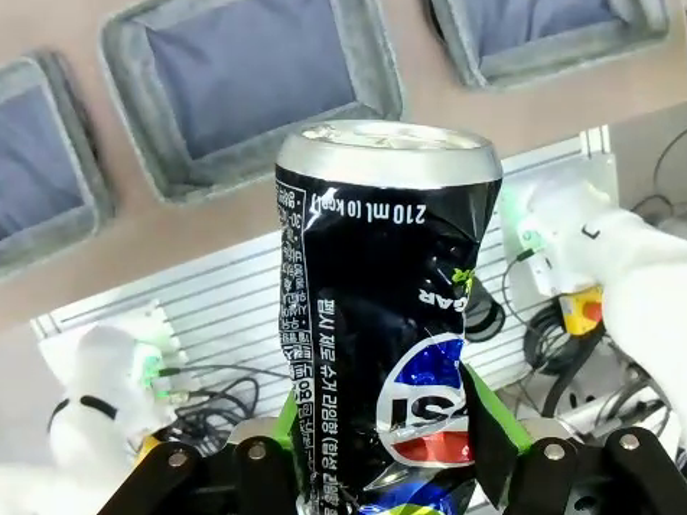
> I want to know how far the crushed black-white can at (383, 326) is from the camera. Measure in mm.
approximately 111 mm
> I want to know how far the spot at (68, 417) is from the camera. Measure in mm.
approximately 624 mm
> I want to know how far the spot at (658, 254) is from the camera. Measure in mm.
approximately 587 mm
